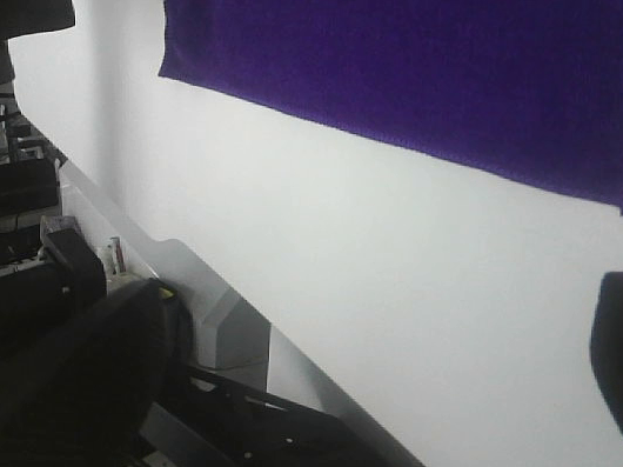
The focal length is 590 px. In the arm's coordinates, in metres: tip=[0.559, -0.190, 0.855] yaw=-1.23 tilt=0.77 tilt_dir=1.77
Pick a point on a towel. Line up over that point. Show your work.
Towel: pixel (494, 39)
Where the gripper would land: (605, 193)
Gap right in the picture ~ -0.048 m
Gap up in the picture ~ 0.051 m
Picture right, in the arm's axes = (cos(yaw), sin(yaw)) = (cos(-1.23), sin(-1.23)) = (0.334, -0.942)
Picture up, in the arm's axes = (-sin(yaw), cos(yaw)) = (0.942, 0.334)
Move = gap right * picture right + gap up * picture up = -0.048 * (0.334, -0.942) + 0.051 * (0.942, 0.334) = (0.032, 0.062) m
Goal = tip + move = (0.559, -0.190) + (0.032, 0.062) = (0.591, -0.128) m
Length of the move = sqrt(0.032**2 + 0.062**2) = 0.070 m
Lined up before the move (within 0.02 m)? 0.070 >= 0.02, so no
